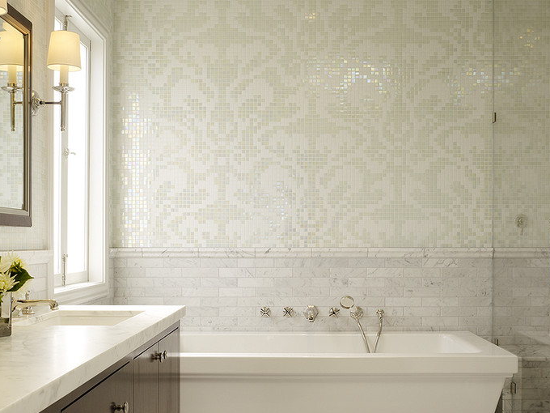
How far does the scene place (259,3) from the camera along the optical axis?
13.4ft

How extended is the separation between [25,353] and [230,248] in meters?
2.45

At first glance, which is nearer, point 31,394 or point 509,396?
point 31,394

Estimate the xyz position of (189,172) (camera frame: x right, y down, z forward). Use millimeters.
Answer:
(-514, -200, 4013)

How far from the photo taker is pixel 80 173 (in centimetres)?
380

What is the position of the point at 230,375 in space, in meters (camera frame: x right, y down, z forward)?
(-0.21, 0.78, 3.04)

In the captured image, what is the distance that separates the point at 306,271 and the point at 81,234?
1330mm

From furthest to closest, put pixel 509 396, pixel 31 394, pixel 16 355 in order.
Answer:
pixel 509 396, pixel 16 355, pixel 31 394

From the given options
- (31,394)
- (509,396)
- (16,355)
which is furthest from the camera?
(509,396)

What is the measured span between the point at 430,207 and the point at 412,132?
465 mm

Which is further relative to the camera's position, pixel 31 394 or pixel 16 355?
pixel 16 355

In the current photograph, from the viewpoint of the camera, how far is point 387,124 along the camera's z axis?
401cm

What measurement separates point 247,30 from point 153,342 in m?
2.39

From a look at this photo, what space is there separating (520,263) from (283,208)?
1.38 m

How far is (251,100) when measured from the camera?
4.03m

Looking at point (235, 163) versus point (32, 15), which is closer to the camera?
point (32, 15)

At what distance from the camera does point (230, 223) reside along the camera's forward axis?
13.1 feet

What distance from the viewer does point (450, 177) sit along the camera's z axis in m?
3.99

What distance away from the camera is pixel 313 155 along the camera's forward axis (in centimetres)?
400

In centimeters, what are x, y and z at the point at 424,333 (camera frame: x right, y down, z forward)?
(88, 75, 388)

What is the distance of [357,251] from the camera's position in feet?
13.0

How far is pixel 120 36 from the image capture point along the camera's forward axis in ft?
13.4

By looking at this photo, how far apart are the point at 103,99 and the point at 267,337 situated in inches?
66.1
